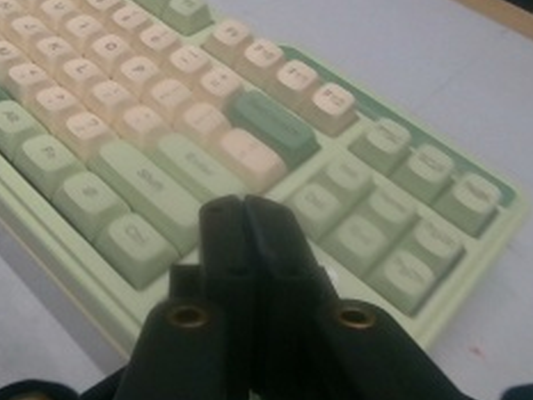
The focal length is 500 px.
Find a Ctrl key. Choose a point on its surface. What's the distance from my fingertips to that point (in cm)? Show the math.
Where the fingertips would meet: at (235, 240), depth ≈ 11.0 cm
Ctrl key: at (131, 245), depth ≈ 15.4 cm
Ahead = object depth − fingertip depth = 15.4 − 11.0 = 4.4 cm
Right of the fingertips ≈ -2.9 cm
Down from the fingertips ≈ 0.3 cm
Total distance = √(ahead² + right² + down²) = √(4.4² + (-2.9)² + 0.3²) = 5.3 cm
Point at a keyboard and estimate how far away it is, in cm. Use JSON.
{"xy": [110, 104], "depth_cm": 19.0}
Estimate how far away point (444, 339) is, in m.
0.18
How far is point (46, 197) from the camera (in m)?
0.17
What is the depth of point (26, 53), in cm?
20.9
